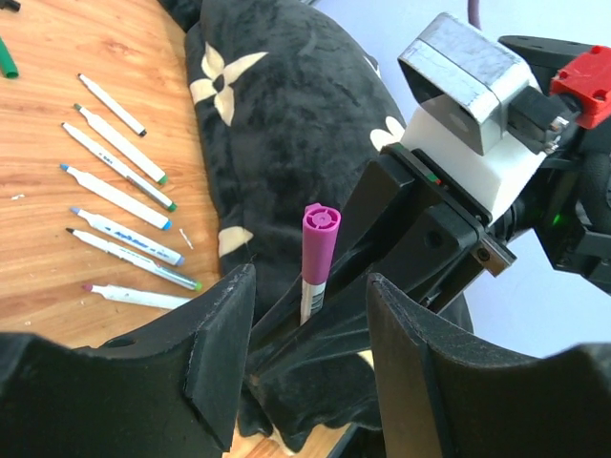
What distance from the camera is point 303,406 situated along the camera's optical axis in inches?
12.86

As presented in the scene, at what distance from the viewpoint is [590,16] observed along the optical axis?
1.833 ft

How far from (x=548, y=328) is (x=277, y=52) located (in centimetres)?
61.6

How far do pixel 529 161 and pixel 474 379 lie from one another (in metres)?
0.126

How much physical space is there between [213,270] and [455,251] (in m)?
0.325

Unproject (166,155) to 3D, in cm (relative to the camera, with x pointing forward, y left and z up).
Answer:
(44.3, 17.3, 9.2)

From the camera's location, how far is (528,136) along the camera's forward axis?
129 millimetres

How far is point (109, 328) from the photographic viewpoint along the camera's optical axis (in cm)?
30.6

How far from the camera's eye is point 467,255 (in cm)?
16.6

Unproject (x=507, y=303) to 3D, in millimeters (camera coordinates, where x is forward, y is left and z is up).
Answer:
(658, -348, -127)

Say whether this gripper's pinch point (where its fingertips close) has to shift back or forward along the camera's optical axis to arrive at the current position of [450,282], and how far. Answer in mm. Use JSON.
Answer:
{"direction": "forward", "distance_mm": 36}

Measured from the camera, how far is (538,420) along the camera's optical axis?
0.133 feet

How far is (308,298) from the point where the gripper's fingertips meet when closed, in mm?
17

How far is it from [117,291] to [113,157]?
0.140m

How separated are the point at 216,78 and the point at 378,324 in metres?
0.497

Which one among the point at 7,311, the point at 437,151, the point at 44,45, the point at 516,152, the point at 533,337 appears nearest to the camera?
the point at 516,152

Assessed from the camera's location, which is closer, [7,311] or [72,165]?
[7,311]

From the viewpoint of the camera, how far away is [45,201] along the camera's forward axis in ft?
1.014

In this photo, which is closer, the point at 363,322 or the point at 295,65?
the point at 363,322

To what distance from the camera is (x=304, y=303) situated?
0.170m

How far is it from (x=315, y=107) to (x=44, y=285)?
0.326 meters

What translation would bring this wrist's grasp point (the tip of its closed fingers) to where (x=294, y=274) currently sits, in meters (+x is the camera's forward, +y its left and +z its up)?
(0.231, 0.016, -0.024)

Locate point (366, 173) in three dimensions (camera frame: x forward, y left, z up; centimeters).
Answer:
(17.2, -2.5, 2.7)

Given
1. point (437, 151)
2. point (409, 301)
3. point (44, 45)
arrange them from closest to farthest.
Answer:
point (409, 301) < point (437, 151) < point (44, 45)

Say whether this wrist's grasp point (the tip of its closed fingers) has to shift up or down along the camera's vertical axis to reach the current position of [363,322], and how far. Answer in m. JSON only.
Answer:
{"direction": "down", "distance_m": 0.025}

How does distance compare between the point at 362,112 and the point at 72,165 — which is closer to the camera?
the point at 72,165

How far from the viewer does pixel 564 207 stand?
0.711 ft
